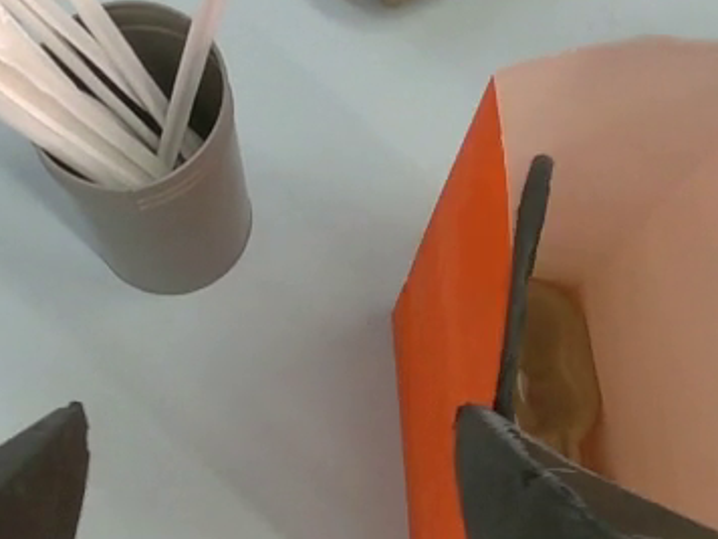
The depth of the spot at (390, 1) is 585 mm.
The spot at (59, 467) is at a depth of 125 mm.
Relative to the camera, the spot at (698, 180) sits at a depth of 330 mm.
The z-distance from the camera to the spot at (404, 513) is 469 mm.
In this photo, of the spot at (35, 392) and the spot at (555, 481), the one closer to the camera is the spot at (555, 481).
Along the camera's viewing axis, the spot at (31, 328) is 493 mm out.
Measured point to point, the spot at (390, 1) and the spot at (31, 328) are 340 mm apart.
